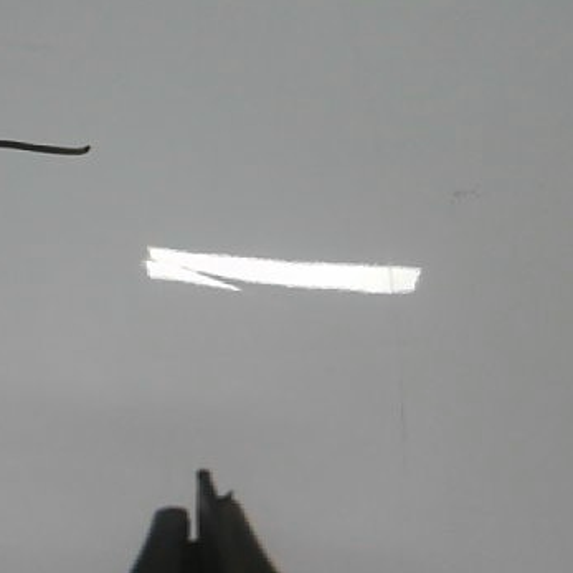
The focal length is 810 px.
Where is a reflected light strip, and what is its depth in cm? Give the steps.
Position in the image: (167, 265)
Edge pixels: (145, 265), (415, 285)
Apparent span = √((415 - 145)² + (285 - 265)²) = 271 px
Actual span ≈ 11.2 cm
Distance from the camera = focal length × actual span / apparent span = 810 × 11.2 / 271 = 33.5 cm
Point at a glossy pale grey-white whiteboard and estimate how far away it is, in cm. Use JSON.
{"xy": [468, 454], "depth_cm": 33.0}
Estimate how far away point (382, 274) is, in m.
0.335
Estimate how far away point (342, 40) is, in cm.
33.7
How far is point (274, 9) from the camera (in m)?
0.338
